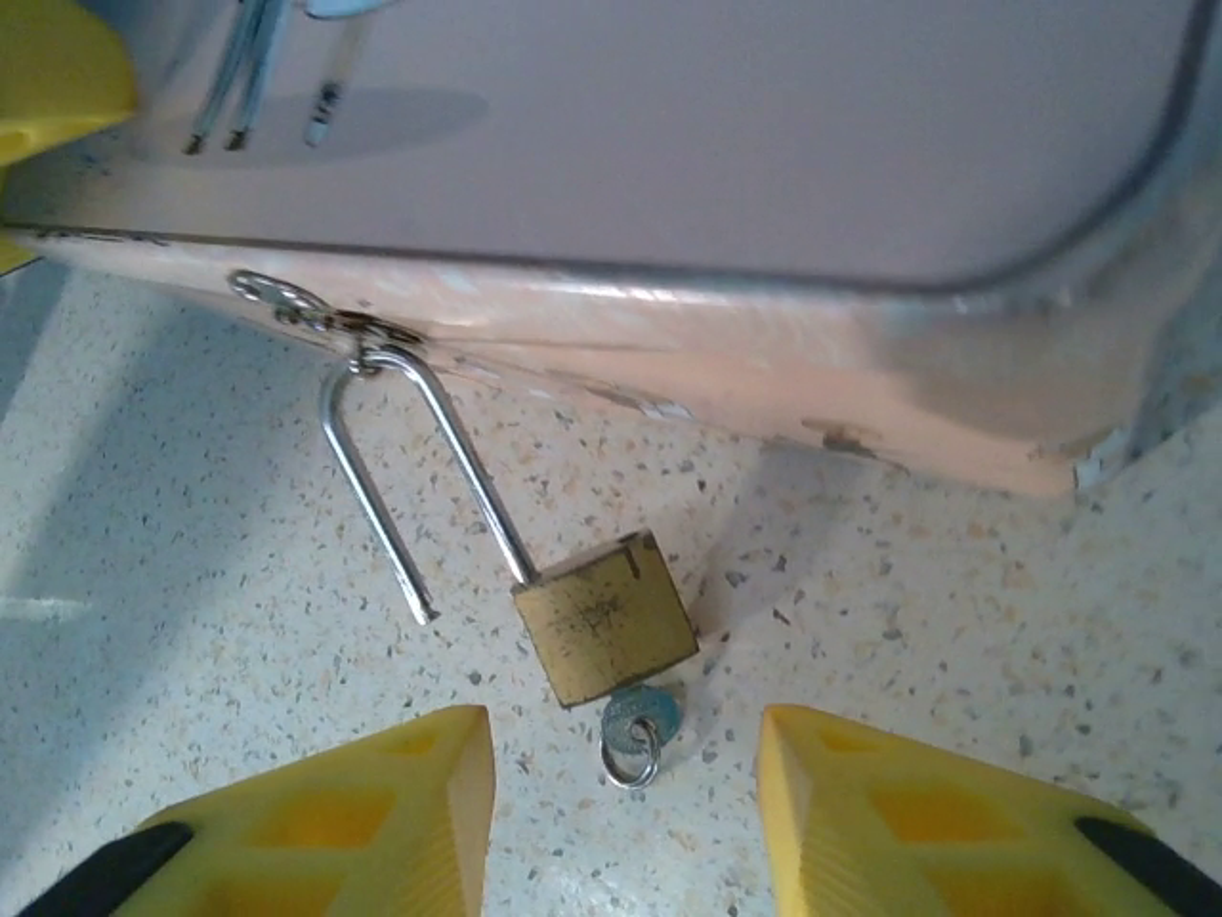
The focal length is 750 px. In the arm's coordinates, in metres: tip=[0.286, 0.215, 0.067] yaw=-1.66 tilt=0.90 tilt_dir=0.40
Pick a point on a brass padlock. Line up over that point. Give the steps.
Brass padlock: pixel (606, 618)
Going straight down, the gripper lands at: (781, 728)
Error right in the image ≈ -0.025 m
Error up in the image ≈ 0.020 m
Image right, in the arm's axes = (cos(yaw), sin(yaw)) = (cos(-1.66), sin(-1.66)) = (-0.089, -0.996)
Image up, in the arm's axes = (-sin(yaw), cos(yaw)) = (0.996, -0.089)
Move = error right · image right + error up · image up = -0.025 · (-0.089, -0.996) + 0.020 · (0.996, -0.089) = (0.022, 0.023) m
Goal = tip + move = (0.286, 0.215) + (0.022, 0.023) = (0.308, 0.238) m
Length of the move = √(0.022² + 0.023²) = 0.032 m
Lined up to begin with (within 0.02 m)? 0.032 ≥ 0.02, so no
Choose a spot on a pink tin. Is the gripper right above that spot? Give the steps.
Pink tin: pixel (726, 134)
Going straight down, the gripper lands at: (781, 728)
Error right in the image ≈ 0.029 m (measured parallel to the ground, though from here the point appears left of the landing spot)
Error up in the image ≈ 0.058 m
Image right, in the arm's axes = (cos(yaw), sin(yaw)) = (cos(-1.66), sin(-1.66)) = (-0.089, -0.996)
Image up, in the arm's axes = (-sin(yaw), cos(yaw)) = (0.996, -0.089)
Move = error right · image right + error up · image up = 0.029 · (-0.089, -0.996) + 0.058 · (0.996, -0.089) = (0.055, -0.034) m
Goal = tip + move = (0.286, 0.215) + (0.055, -0.034) = (0.341, 0.181) m
Length of the move = √(0.055² + (-0.034)²) = 0.065 m
Lined up (within 0.02 m)? 0.065 ≥ 0.02, so no
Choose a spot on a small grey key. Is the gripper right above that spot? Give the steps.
Small grey key: pixel (636, 709)
Going straight down, the gripper lands at: (781, 728)
Error right in the image ≈ -0.028 m
Error up in the image ≈ 0.003 m
Image right, in the arm's axes = (cos(yaw), sin(yaw)) = (cos(-1.66), sin(-1.66)) = (-0.089, -0.996)
Image up, in the arm's axes = (-sin(yaw), cos(yaw)) = (0.996, -0.089)
Move = error right · image right + error up · image up = -0.028 · (-0.089, -0.996) + 0.003 · (0.996, -0.089) = (0.005, 0.028) m
Goal = tip + move = (0.286, 0.215) + (0.005, 0.028) = (0.291, 0.243) m
Length of the move = √(0.005² + 0.028²) = 0.028 m
Lined up (within 0.02 m)? 0.028 ≥ 0.02, so no
